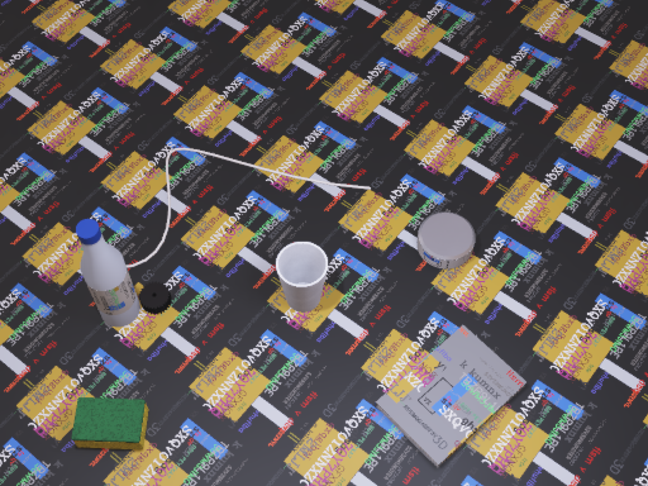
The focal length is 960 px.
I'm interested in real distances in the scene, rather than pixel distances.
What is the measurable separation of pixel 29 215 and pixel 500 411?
2.570 feet

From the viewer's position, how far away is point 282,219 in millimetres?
1499

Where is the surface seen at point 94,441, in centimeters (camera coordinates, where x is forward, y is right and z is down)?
(128.1, -31.2, 26.9)

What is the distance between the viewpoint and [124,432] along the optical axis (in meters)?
1.284

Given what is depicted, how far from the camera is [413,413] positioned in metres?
1.320

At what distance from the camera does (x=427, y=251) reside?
4.700 ft

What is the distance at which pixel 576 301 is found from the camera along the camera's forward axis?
4.677ft

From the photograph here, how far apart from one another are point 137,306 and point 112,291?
0.095m

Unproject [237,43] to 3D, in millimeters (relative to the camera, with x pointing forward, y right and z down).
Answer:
(1686, -153, -352)

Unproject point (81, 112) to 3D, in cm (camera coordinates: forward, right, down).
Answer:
(161.0, -41.2, -22.3)

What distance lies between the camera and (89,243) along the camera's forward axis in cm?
122.4

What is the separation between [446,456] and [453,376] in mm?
117

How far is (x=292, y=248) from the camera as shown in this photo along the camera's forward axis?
136.5 cm

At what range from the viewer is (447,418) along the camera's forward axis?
131.7 cm

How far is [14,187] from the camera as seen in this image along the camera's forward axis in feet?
5.022
